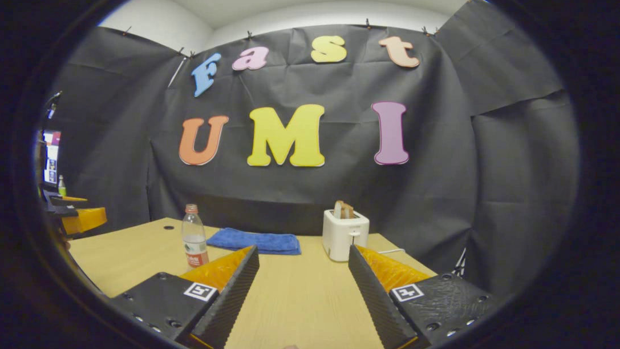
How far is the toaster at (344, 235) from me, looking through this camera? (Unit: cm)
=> 52.0 cm.
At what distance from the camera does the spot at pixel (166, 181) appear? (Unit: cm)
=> Maybe 80.8 cm.
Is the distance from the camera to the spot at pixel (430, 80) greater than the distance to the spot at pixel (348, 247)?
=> yes
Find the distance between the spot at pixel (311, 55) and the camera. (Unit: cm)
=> The spot at pixel (311, 55) sits about 79.5 cm away.
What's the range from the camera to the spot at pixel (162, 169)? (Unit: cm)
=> The spot at pixel (162, 169) sits about 80.7 cm away.
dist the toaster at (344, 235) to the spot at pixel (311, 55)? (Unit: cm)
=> It's about 97.6 cm.
